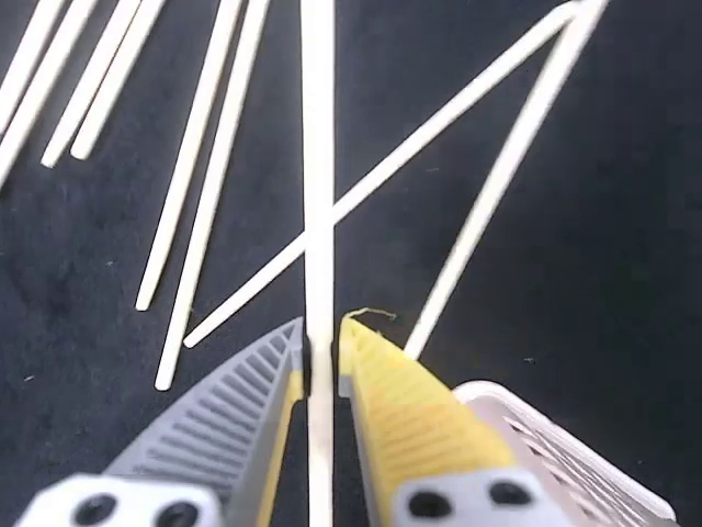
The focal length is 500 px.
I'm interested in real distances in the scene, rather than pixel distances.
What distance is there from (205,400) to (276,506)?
15.0cm

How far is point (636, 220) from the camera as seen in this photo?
202 millimetres

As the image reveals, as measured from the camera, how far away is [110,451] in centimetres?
21.3

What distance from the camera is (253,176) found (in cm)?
18.6

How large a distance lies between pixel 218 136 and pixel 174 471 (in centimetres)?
12.6

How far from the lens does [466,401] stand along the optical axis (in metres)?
0.21

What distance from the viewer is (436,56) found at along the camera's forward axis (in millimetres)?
179

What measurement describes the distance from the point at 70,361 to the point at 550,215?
200 millimetres

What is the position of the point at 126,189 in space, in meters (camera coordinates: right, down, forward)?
(-0.078, -0.025, 0.185)

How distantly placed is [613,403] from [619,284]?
57 mm

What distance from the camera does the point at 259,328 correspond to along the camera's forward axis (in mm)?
203

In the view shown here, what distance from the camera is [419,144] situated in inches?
7.32

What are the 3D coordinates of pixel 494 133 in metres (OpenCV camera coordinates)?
(0.058, -0.046, 0.188)

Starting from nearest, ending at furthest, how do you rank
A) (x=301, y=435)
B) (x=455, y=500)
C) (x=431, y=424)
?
1. (x=455, y=500)
2. (x=431, y=424)
3. (x=301, y=435)

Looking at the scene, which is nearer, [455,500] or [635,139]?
[455,500]

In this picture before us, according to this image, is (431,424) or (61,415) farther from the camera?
(61,415)

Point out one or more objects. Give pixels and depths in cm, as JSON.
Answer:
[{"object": "basket", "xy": [570, 439], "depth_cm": 22.4}]

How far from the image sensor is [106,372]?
203mm
